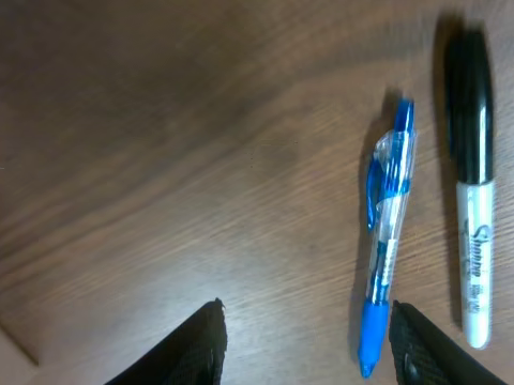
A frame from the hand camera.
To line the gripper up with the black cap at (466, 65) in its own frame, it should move 49 mm to the right and 62 mm up.
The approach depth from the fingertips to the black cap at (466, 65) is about 43 mm.
